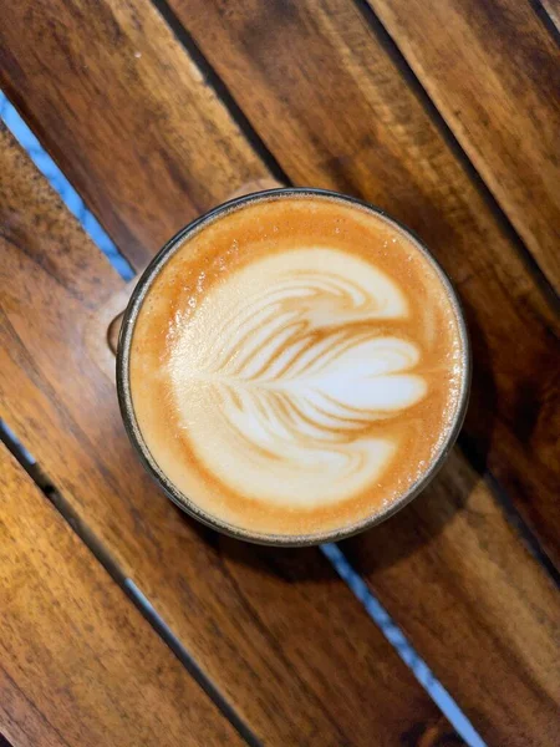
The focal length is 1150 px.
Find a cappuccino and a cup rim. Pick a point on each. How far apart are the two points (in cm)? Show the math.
Cappuccino: at (294, 366), depth ≈ 27.1 cm
Cup rim: at (136, 428), depth ≈ 27.3 cm
Gap in the image plane ≈ 4.1 cm
Depth gap = 27.3 - 27.1 = 0.2 cm
Straight-line distance = sqrt(gap in the image plane^2 + depth gap^2) = sqrt(4.1^2 + 0.2^2) = 4.1 cm
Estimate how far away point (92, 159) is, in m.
0.30
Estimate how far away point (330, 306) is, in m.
0.27
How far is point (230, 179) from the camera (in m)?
0.30
